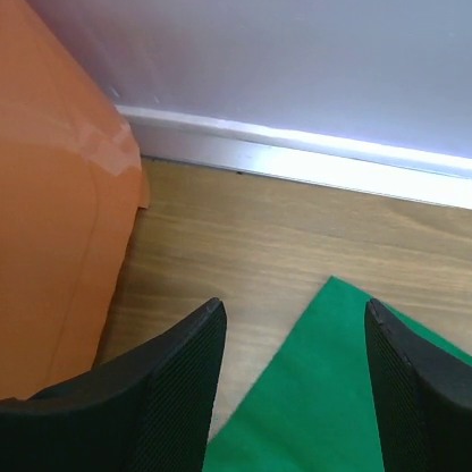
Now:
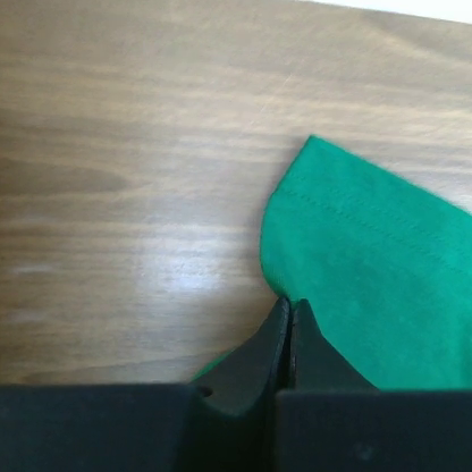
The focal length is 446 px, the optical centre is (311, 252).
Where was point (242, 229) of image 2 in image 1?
[285, 332]
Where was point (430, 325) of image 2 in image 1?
hidden
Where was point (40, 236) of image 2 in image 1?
[169, 322]
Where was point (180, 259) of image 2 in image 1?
[249, 347]
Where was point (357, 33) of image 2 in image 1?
[380, 213]
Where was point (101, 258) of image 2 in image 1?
hidden
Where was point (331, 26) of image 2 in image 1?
[363, 208]
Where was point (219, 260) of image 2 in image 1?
[273, 351]
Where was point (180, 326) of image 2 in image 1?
[242, 391]
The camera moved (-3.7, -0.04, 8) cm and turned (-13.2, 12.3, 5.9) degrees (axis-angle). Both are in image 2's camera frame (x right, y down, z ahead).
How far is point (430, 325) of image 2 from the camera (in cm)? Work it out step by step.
Same point in image 1: hidden, so can't triangulate
Depth by eye ≈ 16.4 cm
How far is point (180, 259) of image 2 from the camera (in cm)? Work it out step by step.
Same point in image 1: (249, 347)
Lens distortion: small
Without the rotation = (249, 347) rotated by (13.2, -12.3, -5.9) degrees = (155, 256)
Parallax in x = 155 - 180 = -25 px
Pixels from centre = 155 - 311 = -156 px
Depth = (focal length · move right - pixels from centre · move ahead) / parallax = (446 · (-3.7) - (-156) · 8) / (-25) = (-1650.2 - (-1248)) / (-25) = -402.2 / (-25) = 16.1 cm
